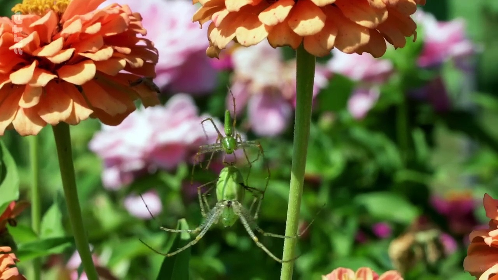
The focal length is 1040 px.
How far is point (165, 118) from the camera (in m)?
0.479
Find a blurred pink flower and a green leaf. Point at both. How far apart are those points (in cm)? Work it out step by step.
Blurred pink flower: at (152, 140), depth ≈ 47.5 cm
Green leaf: at (388, 207), depth ≈ 46.4 cm
Gap across the image ≈ 11.0 cm
Depth gap = 47.5 - 46.4 = 1.1 cm
Distance = √(gap across the image² + depth gap²) = √(11.0² + 1.1²) = 11.1 cm
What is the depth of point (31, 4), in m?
0.323
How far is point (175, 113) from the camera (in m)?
0.482
